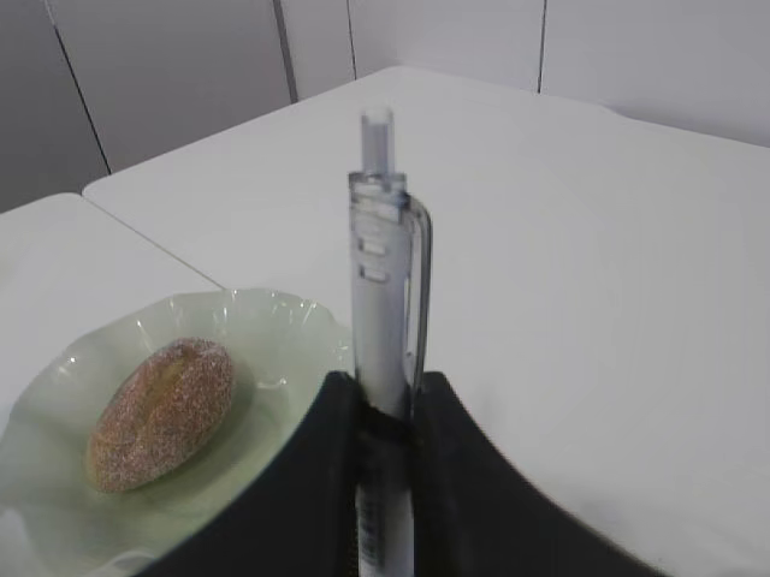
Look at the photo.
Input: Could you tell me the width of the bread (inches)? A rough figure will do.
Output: roughly 2in
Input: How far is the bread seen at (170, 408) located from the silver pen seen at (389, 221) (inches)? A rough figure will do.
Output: roughly 11in
